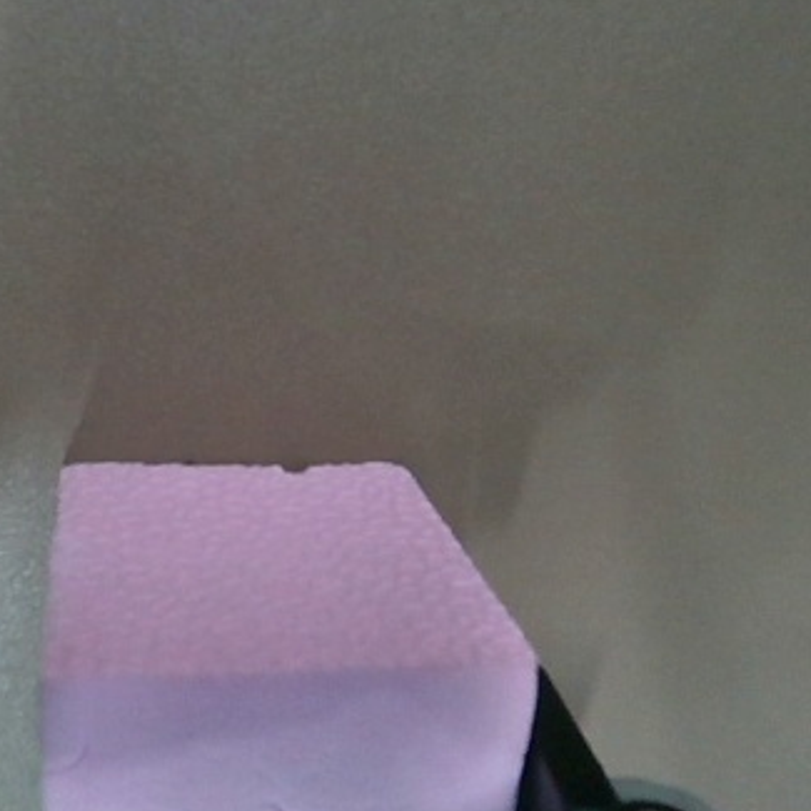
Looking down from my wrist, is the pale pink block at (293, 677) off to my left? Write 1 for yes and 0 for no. 0
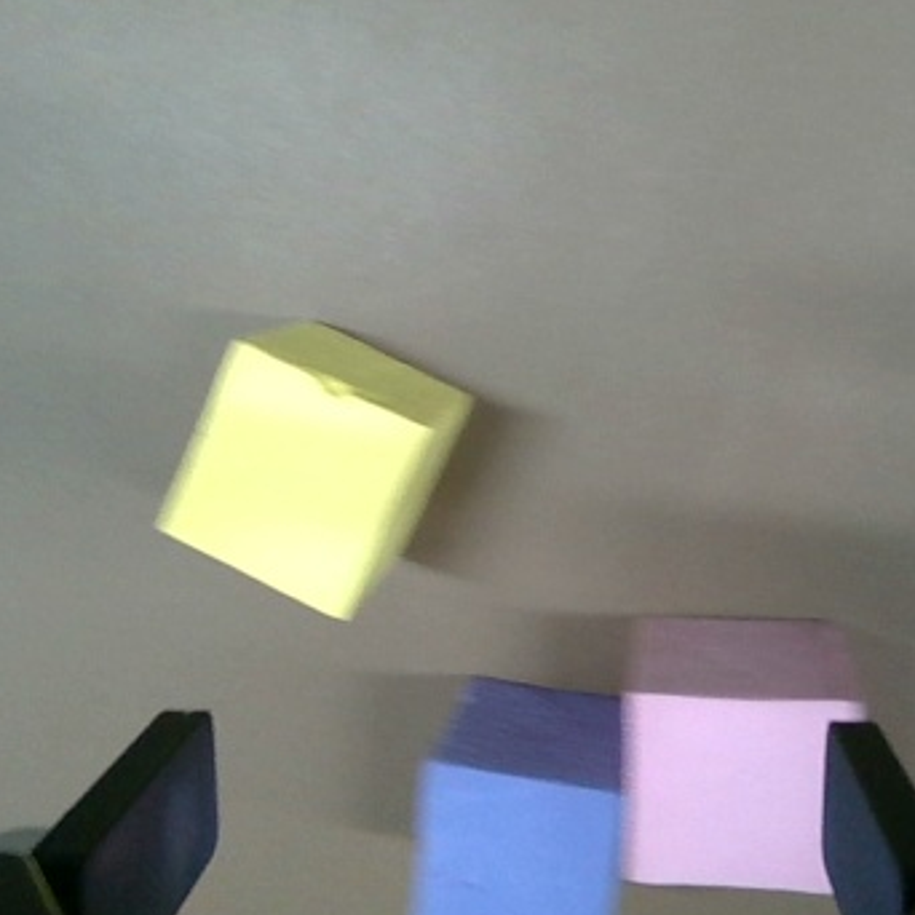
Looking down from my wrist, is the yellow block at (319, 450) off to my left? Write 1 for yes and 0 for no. 1
